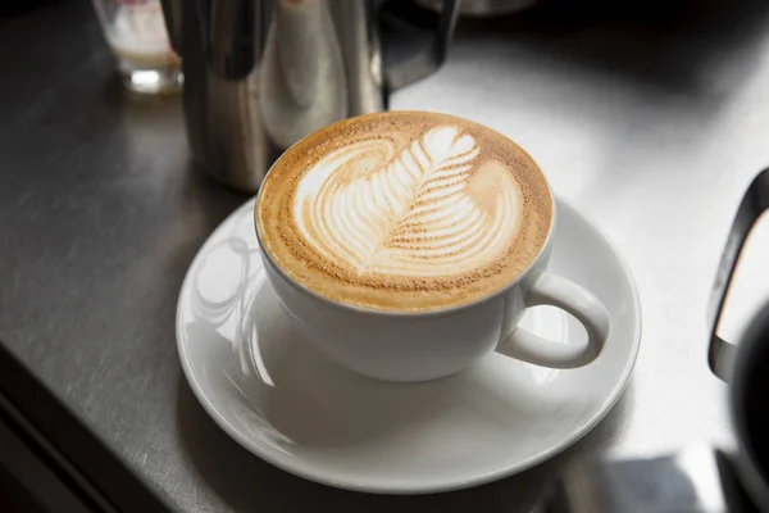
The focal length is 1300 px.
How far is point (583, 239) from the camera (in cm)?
48.3
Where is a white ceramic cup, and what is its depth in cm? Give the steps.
Location: (444, 326)
Edges: (297, 326), (608, 323)
Apparent size = √((608 - 297)² + (326 - 323)²) = 311 px
Real size ≈ 9.9 cm
Depth = focal length · real size / apparent size = 1300 · 9.9 / 311 = 41.4 cm
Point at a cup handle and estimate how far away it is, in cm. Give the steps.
Location: (570, 305)
Edges: (510, 357), (600, 302)
Apparent size = √((600 - 510)² + (357 - 302)²) = 105 px
Real size ≈ 3.4 cm
Depth = focal length · real size / apparent size = 1300 · 3.4 / 105 = 42.1 cm
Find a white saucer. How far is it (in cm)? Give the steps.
Location: (392, 416)
Edges: (185, 370), (623, 389)
Apparent size = √((623 - 185)² + (389 - 370)²) = 438 px
Real size ≈ 14.7 cm
Depth = focal length · real size / apparent size = 1300 · 14.7 / 438 = 43.6 cm
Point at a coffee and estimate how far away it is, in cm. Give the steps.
Location: (405, 212)
Edges: (256, 212), (551, 209)
Apparent size = √((551 - 256)² + (212 - 209)²) = 295 px
Real size ≈ 10.0 cm
Depth = focal length · real size / apparent size = 1300 · 10.0 / 295 = 44.1 cm
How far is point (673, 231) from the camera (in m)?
0.522
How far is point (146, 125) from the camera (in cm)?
58.6
